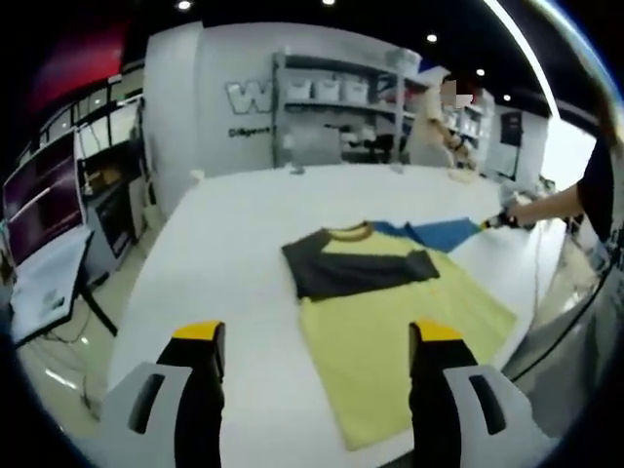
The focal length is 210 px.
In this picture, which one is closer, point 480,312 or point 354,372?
point 354,372

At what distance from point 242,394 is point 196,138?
8.439ft

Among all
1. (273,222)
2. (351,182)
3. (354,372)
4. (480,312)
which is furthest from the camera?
(351,182)

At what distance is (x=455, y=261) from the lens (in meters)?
0.405

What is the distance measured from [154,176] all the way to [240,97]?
1452mm

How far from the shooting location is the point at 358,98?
2023 millimetres

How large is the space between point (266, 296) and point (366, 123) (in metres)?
3.175

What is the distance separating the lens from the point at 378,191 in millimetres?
789

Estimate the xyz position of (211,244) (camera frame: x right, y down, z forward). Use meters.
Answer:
(-0.253, 0.024, 0.454)

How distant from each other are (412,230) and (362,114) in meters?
2.889

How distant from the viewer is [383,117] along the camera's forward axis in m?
2.754

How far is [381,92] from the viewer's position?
2.564m

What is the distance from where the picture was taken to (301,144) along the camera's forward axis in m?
1.854

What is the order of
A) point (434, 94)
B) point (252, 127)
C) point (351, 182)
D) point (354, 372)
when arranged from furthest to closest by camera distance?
point (252, 127) > point (434, 94) > point (351, 182) > point (354, 372)

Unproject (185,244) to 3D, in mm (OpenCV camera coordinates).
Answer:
(-329, 25, 449)

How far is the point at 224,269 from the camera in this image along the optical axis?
1.246 feet

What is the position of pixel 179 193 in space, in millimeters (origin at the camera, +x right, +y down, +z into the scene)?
(-1690, -505, 2140)

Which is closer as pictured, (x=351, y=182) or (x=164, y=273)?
(x=164, y=273)

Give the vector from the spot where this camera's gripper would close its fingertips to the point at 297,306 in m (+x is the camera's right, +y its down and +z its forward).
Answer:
(-0.026, 0.063, 0.188)

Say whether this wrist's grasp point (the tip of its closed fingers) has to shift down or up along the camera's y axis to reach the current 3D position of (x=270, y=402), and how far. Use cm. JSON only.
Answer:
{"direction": "down", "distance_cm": 14.4}

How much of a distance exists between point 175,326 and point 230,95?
2.731 metres

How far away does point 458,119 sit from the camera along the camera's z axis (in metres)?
2.555

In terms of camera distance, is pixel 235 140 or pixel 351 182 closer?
pixel 351 182

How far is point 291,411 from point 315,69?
3.123 m

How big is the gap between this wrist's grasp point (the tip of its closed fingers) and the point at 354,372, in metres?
0.160

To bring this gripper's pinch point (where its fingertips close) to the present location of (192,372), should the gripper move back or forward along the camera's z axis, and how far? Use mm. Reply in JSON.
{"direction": "back", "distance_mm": 67}

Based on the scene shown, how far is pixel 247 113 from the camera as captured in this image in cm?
222.9
